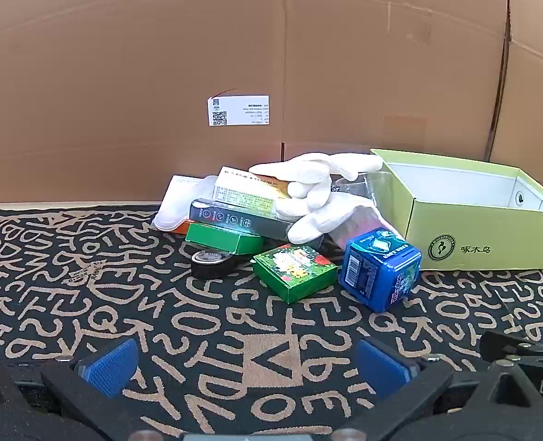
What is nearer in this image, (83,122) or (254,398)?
(254,398)

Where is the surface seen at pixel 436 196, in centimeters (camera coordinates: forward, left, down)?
(48.3, -25.1, -4.1)

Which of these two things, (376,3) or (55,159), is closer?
(376,3)

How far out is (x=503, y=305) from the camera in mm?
310

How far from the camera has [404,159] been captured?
459 mm

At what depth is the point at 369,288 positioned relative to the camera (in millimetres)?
300

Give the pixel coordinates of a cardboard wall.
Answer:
[204, 58]

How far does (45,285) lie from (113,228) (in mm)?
127

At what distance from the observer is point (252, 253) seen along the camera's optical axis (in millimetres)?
361

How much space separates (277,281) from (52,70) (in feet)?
1.407

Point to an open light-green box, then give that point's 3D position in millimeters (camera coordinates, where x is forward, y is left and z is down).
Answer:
(477, 238), at (342, -235, 15)

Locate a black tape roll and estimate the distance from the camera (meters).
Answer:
(212, 262), 0.330 meters

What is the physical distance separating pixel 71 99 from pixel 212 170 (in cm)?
23.8

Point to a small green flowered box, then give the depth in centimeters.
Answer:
(294, 273), 31.7 centimeters

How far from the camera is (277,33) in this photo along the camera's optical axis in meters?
0.392

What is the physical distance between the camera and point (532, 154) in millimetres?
465

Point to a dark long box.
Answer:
[237,217]

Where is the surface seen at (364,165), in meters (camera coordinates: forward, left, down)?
(0.349, -0.097, -0.058)

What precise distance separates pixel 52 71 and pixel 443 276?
1.905 feet

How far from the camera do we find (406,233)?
341mm

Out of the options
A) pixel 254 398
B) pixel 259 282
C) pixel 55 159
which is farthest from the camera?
pixel 55 159

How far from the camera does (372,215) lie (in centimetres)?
32.8

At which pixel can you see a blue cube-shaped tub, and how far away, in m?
[381, 268], 0.285 m
